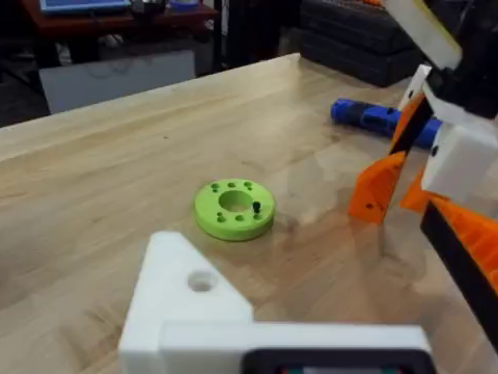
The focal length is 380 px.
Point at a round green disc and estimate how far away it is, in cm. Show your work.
Location: (234, 218)
Edges: (195, 209), (274, 209)
Apparent size = 274 - 195 = 79 px
True size ~ 8.6 cm
Depth = focal length * true size / apparent size = 380 * 8.6 / 79 = 41.4 cm
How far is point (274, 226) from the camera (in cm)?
42.3
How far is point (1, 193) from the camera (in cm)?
43.1
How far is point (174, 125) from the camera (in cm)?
58.6
